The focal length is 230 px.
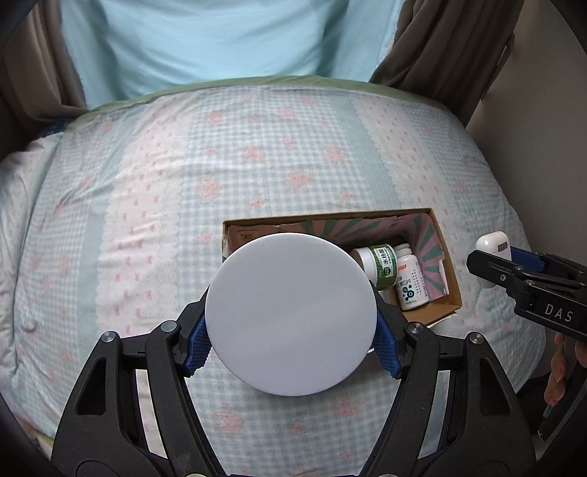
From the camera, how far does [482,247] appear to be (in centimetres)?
12.7

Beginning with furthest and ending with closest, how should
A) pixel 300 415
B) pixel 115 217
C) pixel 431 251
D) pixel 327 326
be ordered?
pixel 115 217, pixel 431 251, pixel 300 415, pixel 327 326

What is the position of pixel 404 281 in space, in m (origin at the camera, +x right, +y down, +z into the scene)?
(0.174, 0.091, 0.319)

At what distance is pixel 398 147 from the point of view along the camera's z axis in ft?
1.633

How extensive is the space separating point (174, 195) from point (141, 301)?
20.1 cm

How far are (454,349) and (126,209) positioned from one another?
0.494m

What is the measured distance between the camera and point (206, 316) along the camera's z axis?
0.077 meters

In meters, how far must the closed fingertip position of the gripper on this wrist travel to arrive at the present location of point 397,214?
0.240

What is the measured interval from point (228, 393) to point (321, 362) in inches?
11.07

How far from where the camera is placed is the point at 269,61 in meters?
0.718

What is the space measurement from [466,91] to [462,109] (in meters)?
0.087

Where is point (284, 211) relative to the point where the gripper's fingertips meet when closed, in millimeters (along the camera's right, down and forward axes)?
(-16, -58, 257)

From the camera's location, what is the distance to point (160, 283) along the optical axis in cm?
30.7

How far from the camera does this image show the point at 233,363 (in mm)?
74

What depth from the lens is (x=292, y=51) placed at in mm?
696

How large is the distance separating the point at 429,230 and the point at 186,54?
95.8 cm

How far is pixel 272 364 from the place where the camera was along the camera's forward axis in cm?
7.4

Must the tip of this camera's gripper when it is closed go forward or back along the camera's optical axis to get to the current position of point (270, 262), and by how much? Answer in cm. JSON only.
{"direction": "back", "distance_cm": 5.0}

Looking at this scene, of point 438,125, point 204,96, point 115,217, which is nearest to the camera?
point 115,217

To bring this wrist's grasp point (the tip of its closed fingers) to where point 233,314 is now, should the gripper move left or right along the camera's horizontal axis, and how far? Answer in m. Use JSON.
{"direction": "left", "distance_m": 0.022}

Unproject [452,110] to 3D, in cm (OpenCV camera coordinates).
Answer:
(70.7, -51.0, 72.4)

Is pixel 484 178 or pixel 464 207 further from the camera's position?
pixel 484 178

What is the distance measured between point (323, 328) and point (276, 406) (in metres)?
0.286

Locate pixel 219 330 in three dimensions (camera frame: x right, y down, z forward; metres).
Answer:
(-0.029, 0.040, 0.076)

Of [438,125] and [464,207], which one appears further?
[438,125]

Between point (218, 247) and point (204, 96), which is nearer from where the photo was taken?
point (218, 247)

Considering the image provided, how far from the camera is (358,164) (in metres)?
0.453
